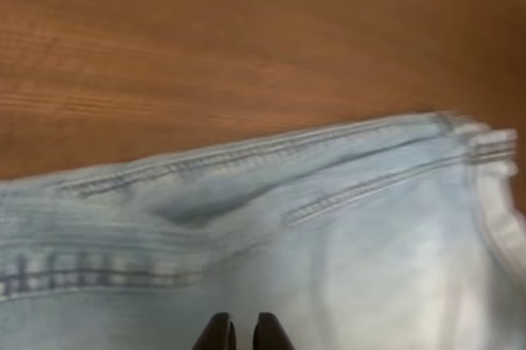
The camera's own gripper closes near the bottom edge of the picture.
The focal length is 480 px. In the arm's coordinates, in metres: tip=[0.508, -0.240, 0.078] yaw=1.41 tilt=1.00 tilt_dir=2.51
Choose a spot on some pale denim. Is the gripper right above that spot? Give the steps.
Pale denim: pixel (0, 305)
Spot straight below the gripper: (98, 344)
Gap right in the picture ≈ -0.032 m
Gap up in the picture ≈ 0.011 m
Picture right, in the arm's axes = (cos(yaw), sin(yaw)) = (cos(1.41), sin(1.41)) = (0.160, 0.987)
Picture up, in the arm's axes = (-sin(yaw), cos(yaw)) = (-0.987, 0.160)
Move = gap right × picture right + gap up × picture up = -0.032 × (0.160, 0.987) + 0.011 × (-0.987, 0.160) = (-0.016, -0.030) m
New position = tip + move = (0.508, -0.240) + (-0.016, -0.030) = (0.492, -0.270) m
Length of the move = √((-0.016)² + (-0.030)²) = 0.034 m
Lined up (within 0.02 m)? 0.034 ≥ 0.02, so no
